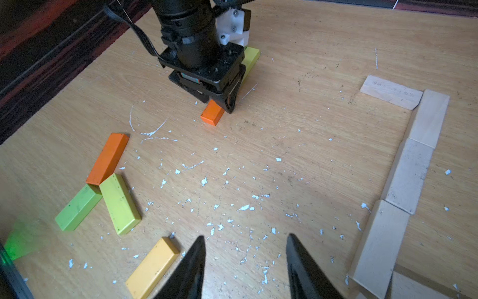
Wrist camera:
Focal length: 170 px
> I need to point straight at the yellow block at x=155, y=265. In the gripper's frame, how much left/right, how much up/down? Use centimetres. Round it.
left: 11 cm / down: 12 cm
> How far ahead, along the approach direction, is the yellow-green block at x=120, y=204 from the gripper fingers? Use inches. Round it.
5 in
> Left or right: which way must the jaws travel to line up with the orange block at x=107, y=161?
left
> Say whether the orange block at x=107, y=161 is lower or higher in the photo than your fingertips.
higher
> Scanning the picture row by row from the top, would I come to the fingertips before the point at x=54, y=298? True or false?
true
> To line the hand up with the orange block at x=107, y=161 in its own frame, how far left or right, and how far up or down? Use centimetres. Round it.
left: 23 cm / down: 6 cm
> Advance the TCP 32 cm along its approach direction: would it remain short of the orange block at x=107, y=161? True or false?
false
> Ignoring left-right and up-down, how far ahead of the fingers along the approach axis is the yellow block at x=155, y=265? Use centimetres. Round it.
6 cm
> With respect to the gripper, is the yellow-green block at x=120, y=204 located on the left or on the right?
left
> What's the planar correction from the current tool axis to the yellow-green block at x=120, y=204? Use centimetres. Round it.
left: 18 cm / down: 9 cm
